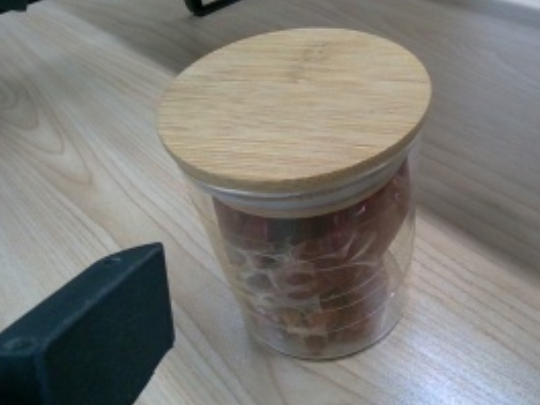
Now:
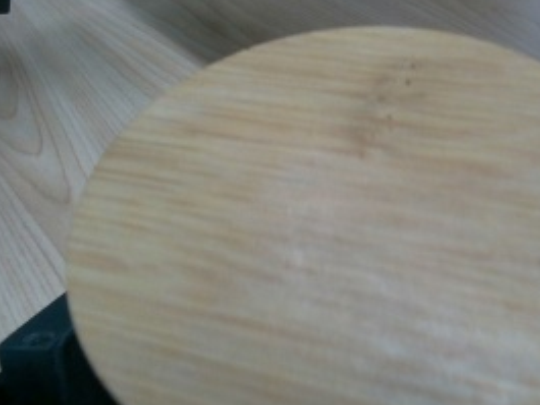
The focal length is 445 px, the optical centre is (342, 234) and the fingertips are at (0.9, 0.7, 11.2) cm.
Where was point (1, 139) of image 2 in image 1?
[28, 144]
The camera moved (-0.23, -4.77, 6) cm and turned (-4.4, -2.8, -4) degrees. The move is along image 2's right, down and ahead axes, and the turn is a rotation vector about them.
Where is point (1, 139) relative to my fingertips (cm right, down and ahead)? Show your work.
Same point in image 1: (28, 144)
Lens distortion: small
With the camera's turn undone = (28, 144) rotated by (4.4, 2.8, 4) degrees = (62, 90)
Parallax in x = 62 - 1 = 61 px
Pixels from centre = 62 - 342 = -280 px
Depth = (focal length * move right - pixels from centre * move ahead) / parallax = (445 * (-0.23) - (-280) * 6) / 61 = (-102.35 - (-1680)) / 61 = 1577.65 / 61 = 25.9 cm
Right of the camera: about -20.1 cm
Down from the camera: about -5.6 cm
From the fingertips = (right, down, depth) - fingertips = (-20.1, -5.6, 25.9) - (0.9, 0.7, 11.2) = (-21.0, -6.3, 14.7) cm
Between the fingers? no
